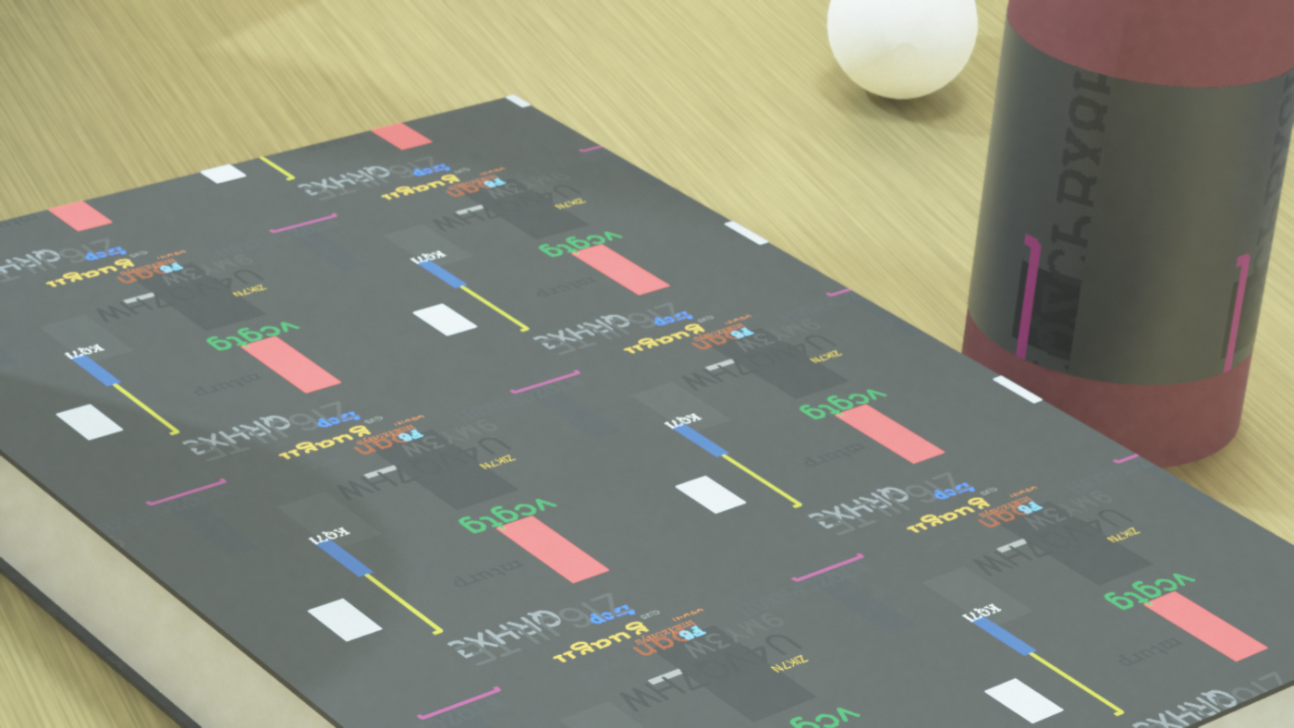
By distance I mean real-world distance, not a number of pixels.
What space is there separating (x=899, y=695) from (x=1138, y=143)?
0.12m

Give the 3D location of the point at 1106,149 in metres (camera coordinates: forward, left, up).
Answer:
(0.540, -0.069, 0.032)

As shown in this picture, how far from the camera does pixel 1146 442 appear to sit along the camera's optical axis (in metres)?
0.56

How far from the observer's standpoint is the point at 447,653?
46.2cm

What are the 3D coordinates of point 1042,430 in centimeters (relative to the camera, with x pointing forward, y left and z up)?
(53.0, -5.8, -1.0)

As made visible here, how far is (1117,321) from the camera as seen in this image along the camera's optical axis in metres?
0.55

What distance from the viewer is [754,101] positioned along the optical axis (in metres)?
0.68

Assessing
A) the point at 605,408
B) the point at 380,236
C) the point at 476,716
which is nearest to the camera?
the point at 476,716

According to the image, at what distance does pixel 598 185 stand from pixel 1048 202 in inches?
3.27

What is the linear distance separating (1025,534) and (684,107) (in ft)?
0.64

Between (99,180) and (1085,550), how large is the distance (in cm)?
21.1

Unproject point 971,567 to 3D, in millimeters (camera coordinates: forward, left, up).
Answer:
(492, -44, -28)

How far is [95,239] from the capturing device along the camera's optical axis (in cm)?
56.1

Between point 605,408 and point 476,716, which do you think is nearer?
point 476,716

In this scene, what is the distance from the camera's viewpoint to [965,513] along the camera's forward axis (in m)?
0.51

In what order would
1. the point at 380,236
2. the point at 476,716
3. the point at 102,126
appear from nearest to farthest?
1. the point at 476,716
2. the point at 380,236
3. the point at 102,126

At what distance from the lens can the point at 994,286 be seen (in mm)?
563

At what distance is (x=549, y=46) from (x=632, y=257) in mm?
136

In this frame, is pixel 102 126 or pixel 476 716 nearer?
pixel 476 716

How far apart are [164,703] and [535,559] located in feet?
0.17

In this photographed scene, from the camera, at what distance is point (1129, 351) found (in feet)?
1.82

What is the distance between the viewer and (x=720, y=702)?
1.500 feet

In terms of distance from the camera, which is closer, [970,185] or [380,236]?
[380,236]
